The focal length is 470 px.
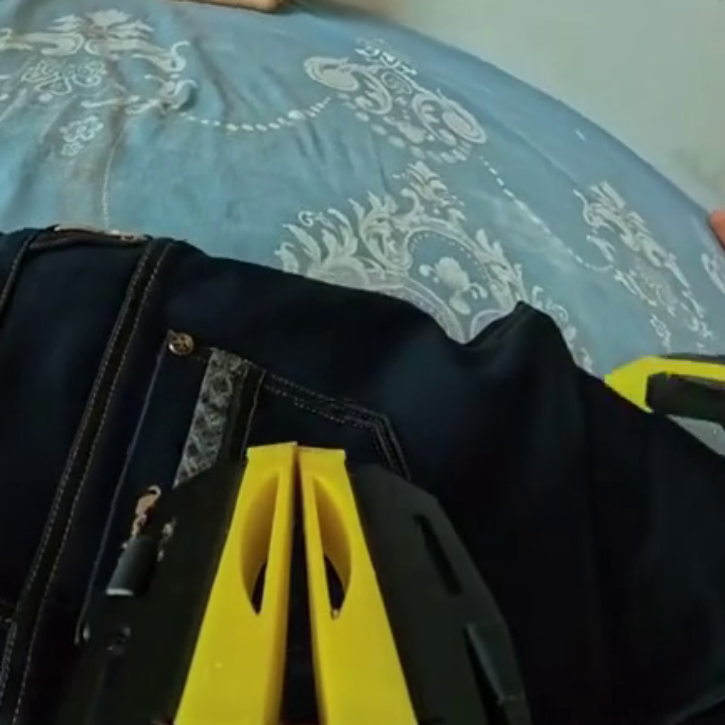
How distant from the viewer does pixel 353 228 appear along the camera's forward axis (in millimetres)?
375

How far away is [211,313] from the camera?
22.7 centimetres

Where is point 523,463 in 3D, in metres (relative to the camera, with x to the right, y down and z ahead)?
(0.096, 0.056, 0.266)

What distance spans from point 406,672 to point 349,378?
19.4 cm

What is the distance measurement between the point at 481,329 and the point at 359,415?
0.463 ft

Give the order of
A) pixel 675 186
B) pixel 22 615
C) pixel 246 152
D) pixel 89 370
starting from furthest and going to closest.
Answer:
1. pixel 675 186
2. pixel 246 152
3. pixel 89 370
4. pixel 22 615

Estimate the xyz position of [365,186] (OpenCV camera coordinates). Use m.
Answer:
(0.005, -0.158, 0.415)

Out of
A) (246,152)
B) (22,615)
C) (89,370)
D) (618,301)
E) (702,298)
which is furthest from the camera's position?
(702,298)

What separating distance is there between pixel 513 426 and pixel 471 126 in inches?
18.52

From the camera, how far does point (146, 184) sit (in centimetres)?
32.1

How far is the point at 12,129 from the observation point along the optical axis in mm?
307

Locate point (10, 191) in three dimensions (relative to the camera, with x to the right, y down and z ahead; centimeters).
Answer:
(-24.3, -13.8, 27.3)

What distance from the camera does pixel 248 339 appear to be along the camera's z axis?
23.3cm

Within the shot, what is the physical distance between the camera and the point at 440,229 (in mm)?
423

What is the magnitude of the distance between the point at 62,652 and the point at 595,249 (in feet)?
2.050

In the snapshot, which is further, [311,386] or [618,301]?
[618,301]

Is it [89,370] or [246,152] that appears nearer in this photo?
[89,370]

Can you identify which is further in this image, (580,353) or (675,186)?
(675,186)

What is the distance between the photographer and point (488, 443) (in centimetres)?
25.9

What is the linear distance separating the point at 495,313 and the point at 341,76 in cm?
36.4

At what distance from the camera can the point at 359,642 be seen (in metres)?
0.066

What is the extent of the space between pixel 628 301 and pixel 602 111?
585 millimetres

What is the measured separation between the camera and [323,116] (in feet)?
1.517
